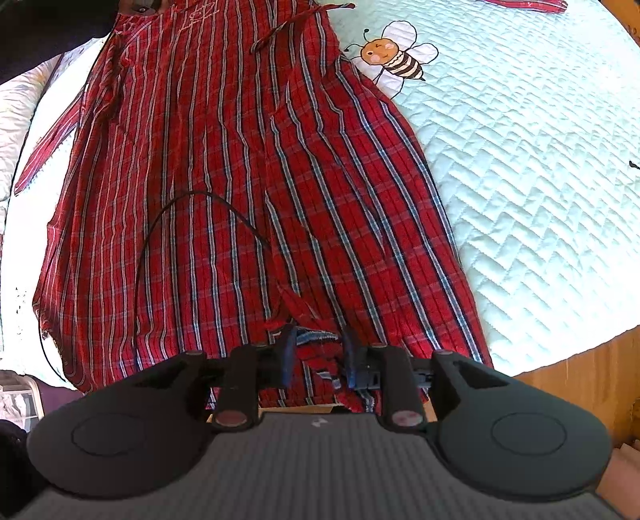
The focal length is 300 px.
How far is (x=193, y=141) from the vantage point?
32.1cm

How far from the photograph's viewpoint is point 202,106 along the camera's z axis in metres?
0.33

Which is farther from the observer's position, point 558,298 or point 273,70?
point 273,70

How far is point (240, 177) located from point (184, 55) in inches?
11.23

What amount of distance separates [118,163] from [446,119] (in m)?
0.44

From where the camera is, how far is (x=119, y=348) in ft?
0.98

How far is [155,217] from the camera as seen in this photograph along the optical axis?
0.31m

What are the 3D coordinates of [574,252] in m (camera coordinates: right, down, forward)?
(0.241, -0.011, 0.211)

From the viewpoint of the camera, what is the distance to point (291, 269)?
248 millimetres

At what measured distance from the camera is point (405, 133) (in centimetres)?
25.6

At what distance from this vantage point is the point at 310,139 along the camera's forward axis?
26.2cm

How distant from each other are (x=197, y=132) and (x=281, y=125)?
125 mm

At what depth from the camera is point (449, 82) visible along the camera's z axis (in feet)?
0.87

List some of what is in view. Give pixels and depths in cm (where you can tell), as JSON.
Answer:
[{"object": "thin black cable", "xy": [197, 193]}, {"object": "bunched hem", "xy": [316, 352]}, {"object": "garment", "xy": [224, 192], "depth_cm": 29.6}]

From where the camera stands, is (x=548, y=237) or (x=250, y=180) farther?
(x=250, y=180)

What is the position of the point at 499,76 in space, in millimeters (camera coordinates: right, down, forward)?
(206, -218, 253)

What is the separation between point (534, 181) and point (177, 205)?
0.38 metres
